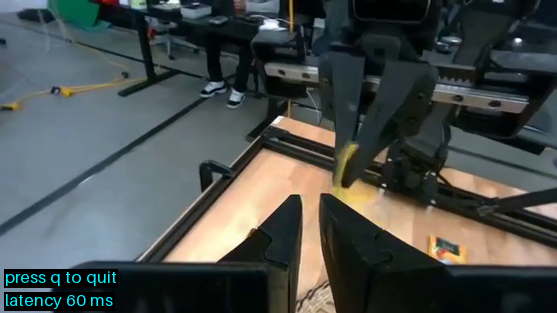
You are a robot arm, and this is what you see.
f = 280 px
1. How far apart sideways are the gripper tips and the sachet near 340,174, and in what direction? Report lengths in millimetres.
Roughly 24 mm right for the sachet near 340,174.
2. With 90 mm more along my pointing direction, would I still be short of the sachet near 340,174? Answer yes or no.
No.
